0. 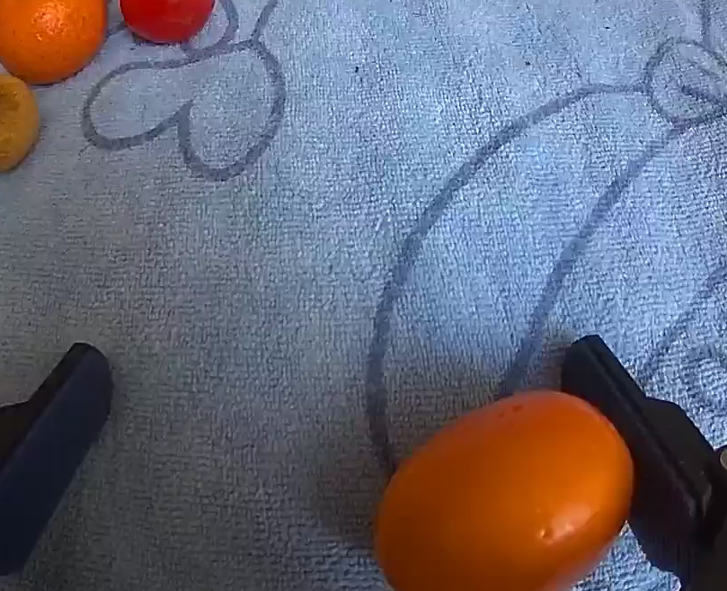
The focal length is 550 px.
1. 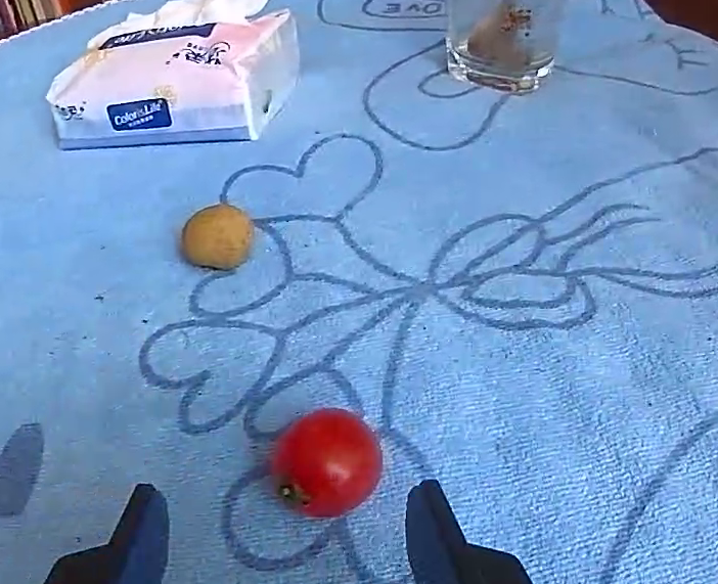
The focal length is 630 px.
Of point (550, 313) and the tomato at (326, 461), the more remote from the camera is point (550, 313).
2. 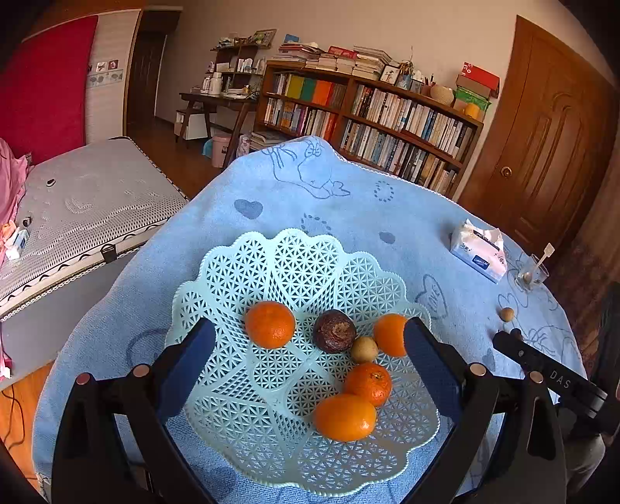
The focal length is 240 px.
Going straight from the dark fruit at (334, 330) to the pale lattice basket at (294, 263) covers 75 mm.
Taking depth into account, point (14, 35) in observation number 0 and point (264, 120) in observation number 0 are 81 mm apart.
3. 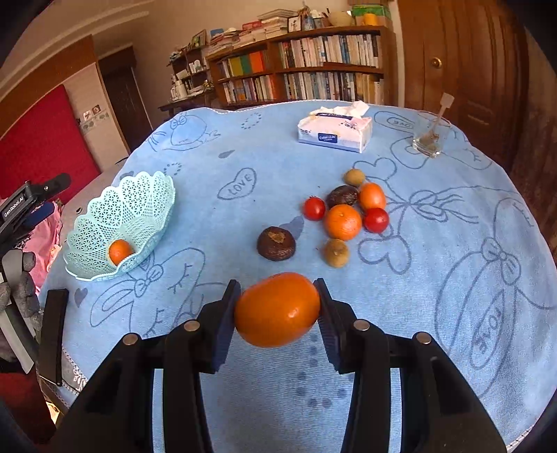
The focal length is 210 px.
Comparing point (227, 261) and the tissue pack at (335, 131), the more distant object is the tissue pack at (335, 131).
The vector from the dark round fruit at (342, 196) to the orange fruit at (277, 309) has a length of 181 mm.
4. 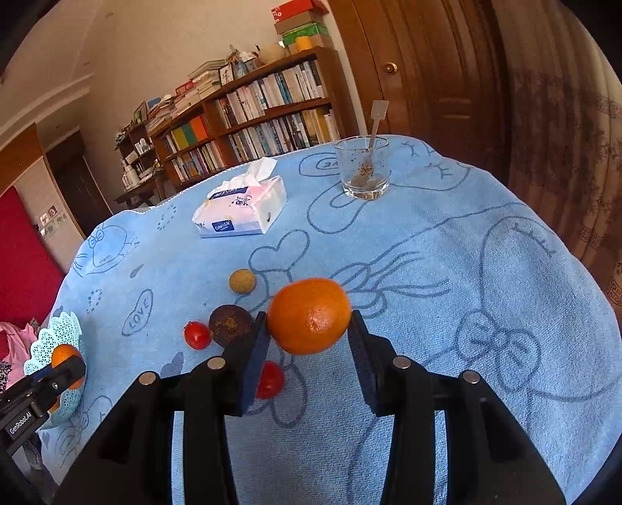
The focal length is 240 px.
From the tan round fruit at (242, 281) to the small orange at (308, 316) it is 147 mm.
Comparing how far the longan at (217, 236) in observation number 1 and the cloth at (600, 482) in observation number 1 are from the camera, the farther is the longan.
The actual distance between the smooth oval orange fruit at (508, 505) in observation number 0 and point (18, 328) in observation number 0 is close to 111 mm.
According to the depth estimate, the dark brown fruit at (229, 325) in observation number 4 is 188 mm from the camera.
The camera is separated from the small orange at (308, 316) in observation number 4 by 102 mm.
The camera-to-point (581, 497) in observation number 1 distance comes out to 161 mm.
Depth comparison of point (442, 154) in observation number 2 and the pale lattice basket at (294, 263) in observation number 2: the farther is point (442, 154) in observation number 2.
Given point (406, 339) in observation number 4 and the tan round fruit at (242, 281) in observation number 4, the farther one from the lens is the tan round fruit at (242, 281) in observation number 4.
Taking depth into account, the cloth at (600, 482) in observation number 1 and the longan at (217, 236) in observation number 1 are 160 mm apart.
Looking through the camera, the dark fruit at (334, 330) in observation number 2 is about 194 mm away.
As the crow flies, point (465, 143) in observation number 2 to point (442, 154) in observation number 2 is 162 mm.
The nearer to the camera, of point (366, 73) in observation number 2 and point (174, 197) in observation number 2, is point (174, 197) in observation number 2.
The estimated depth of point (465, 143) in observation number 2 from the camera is 985 mm.
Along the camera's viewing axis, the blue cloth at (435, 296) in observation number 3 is 159 mm out.
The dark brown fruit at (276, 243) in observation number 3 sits 216 mm from the camera.
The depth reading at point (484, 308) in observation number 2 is 304 mm.
